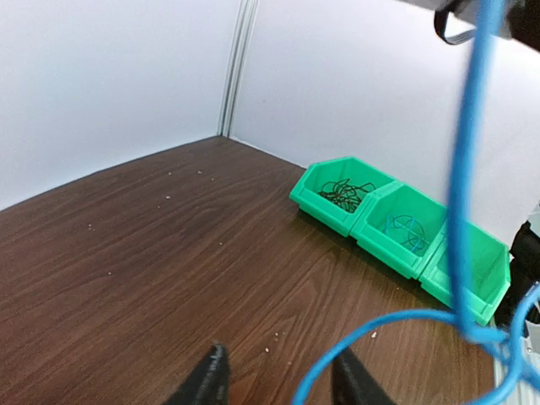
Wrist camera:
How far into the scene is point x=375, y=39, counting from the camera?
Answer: around 20.6 inches
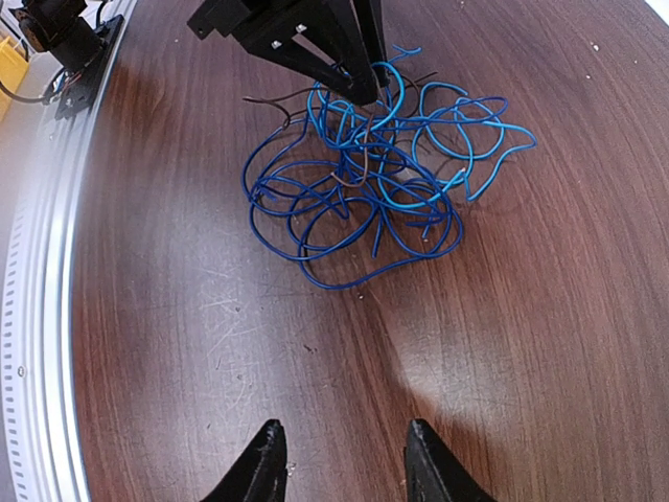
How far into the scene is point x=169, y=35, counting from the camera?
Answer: around 13.4 inches
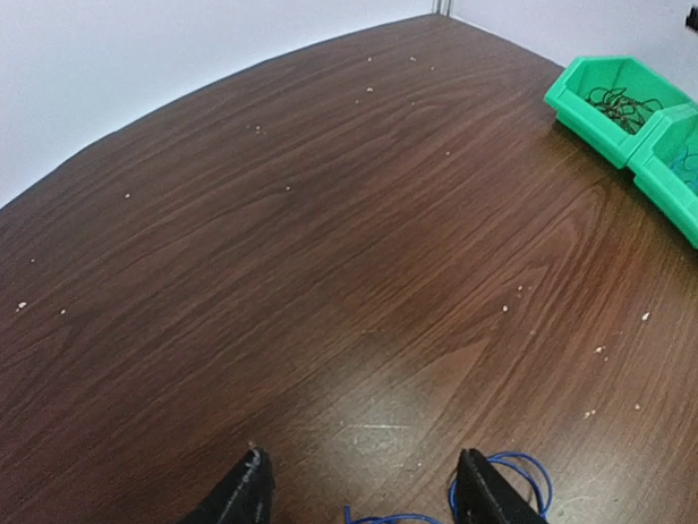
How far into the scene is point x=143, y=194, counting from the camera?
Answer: around 12.2 inches
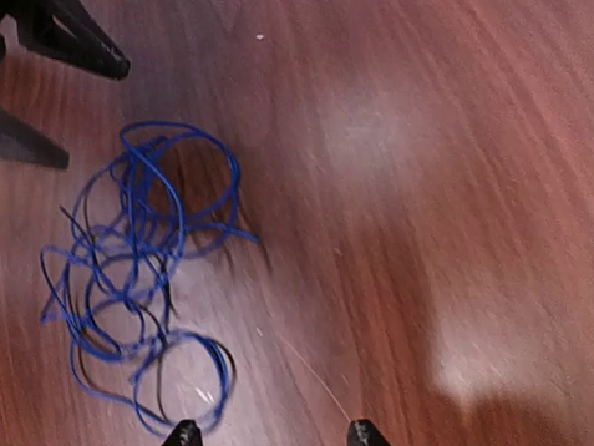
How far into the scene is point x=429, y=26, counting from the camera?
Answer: around 8.4 inches
